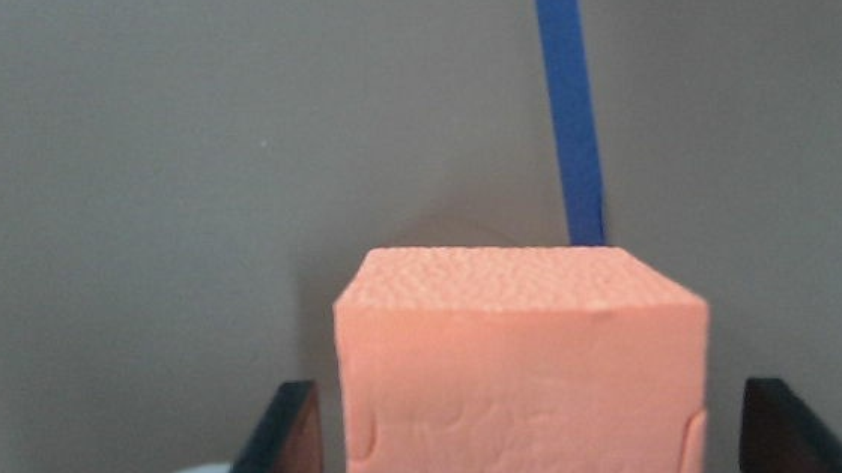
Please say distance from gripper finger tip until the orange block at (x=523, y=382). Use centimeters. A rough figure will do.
5 centimeters

